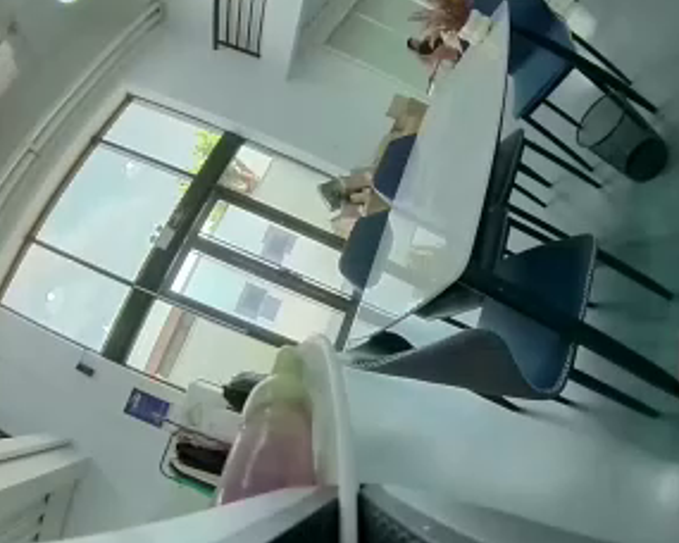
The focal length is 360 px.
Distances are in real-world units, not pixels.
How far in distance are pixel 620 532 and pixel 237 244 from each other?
14.354 feet

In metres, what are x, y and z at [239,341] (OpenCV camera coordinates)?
(-1.177, 0.806, 4.088)

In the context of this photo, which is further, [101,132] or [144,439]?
[101,132]

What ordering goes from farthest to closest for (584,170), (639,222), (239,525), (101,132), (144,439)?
(101,132)
(144,439)
(584,170)
(639,222)
(239,525)

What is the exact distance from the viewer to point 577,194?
1.399m

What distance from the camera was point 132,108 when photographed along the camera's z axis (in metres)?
4.548

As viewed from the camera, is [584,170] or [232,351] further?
[232,351]

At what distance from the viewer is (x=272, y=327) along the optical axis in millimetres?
4214

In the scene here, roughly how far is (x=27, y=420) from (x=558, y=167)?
518.7 cm

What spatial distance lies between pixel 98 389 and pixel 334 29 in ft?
18.960

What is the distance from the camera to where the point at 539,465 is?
38.90 inches

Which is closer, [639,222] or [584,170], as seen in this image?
[639,222]

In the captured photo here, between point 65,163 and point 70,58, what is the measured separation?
130.0 cm

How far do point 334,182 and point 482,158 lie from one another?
3.624 metres

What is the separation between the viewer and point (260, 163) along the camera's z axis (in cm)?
474.2

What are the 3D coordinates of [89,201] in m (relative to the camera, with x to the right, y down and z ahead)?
(-3.150, -0.953, 4.107)

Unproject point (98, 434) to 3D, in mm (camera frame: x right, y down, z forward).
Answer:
(-2599, 1663, 3218)

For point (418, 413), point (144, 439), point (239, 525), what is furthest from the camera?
point (144, 439)

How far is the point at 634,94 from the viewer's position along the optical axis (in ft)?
3.439

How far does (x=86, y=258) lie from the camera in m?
3.921

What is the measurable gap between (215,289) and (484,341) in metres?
4.017

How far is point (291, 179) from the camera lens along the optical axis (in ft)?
15.616

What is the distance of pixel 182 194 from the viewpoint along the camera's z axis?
4.383 m
